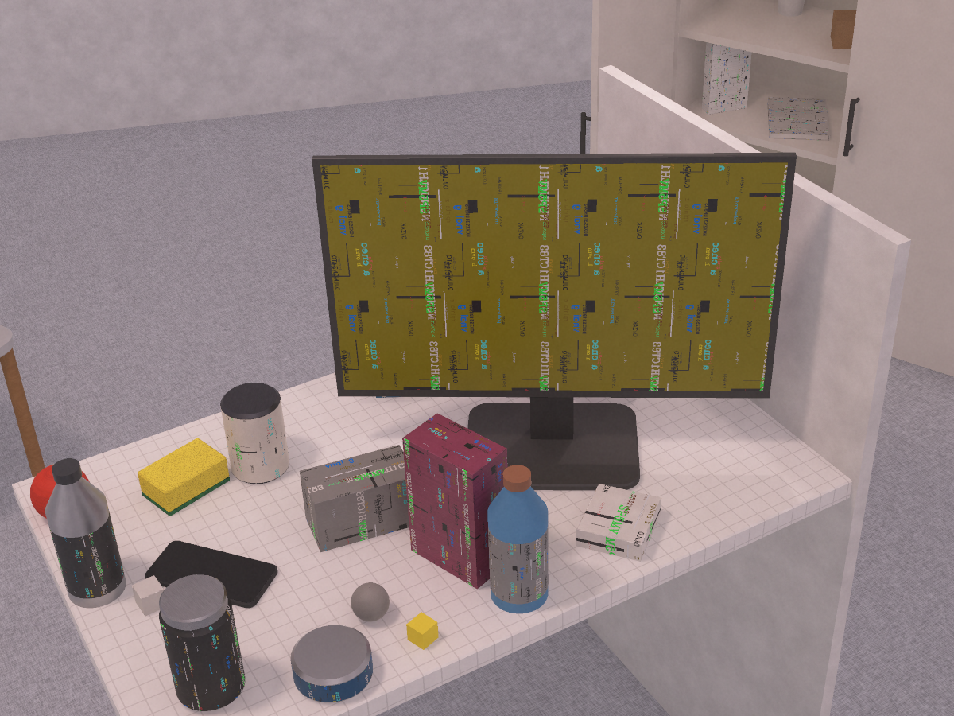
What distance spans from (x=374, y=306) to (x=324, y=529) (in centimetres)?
27.2

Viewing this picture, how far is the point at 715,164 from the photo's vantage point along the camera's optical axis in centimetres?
153.3

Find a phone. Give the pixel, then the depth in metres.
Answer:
(219, 564), 1.611 metres

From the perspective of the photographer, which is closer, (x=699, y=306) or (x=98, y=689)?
(x=699, y=306)

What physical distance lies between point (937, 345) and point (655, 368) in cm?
164.2

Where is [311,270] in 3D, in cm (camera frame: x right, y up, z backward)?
(-43.2, 22.9, -360.8)

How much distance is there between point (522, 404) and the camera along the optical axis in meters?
1.843

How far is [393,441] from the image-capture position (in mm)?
1803

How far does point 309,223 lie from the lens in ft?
12.497

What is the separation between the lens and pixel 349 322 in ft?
5.508

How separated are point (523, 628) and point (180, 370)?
6.248 feet

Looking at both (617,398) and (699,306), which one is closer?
(699,306)

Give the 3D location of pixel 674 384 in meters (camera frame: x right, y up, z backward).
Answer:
(0.244, -0.033, -1.708)

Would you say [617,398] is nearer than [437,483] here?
No

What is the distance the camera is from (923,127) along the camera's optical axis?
9.450 ft

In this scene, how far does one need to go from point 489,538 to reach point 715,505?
0.325 meters

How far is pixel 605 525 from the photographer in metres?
1.617

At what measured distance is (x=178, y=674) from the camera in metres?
1.413
